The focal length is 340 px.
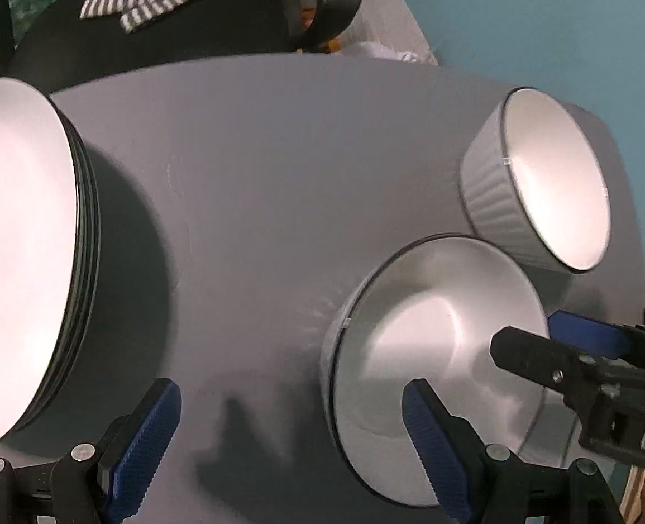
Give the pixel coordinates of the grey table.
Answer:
(236, 193)

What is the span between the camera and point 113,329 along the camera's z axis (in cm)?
14.6

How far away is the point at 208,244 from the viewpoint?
0.165 meters

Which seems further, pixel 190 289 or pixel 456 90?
pixel 456 90

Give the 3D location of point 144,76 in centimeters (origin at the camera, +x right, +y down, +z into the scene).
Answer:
(-10.4, -11.6, 16.6)

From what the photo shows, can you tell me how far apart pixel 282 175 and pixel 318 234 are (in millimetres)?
37

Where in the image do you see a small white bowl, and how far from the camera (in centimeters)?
(431, 360), 18.3 centimeters

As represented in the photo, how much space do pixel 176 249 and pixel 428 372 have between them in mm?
152

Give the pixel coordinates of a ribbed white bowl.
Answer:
(538, 181)

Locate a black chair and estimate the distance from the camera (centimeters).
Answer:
(158, 25), 38.8 centimeters

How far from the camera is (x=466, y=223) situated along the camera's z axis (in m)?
0.209

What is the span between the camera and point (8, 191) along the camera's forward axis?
0.128m

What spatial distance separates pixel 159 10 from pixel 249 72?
1.311ft

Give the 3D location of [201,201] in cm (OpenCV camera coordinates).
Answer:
(-6.1, -3.2, 16.6)

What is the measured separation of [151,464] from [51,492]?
0.098 feet

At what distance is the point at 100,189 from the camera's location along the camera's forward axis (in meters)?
0.152

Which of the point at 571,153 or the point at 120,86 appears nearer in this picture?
the point at 120,86

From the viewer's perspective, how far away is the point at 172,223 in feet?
0.528

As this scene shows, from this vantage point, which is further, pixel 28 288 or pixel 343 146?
pixel 343 146

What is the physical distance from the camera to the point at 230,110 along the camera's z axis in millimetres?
177

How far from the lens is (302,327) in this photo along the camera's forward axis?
17.2 cm
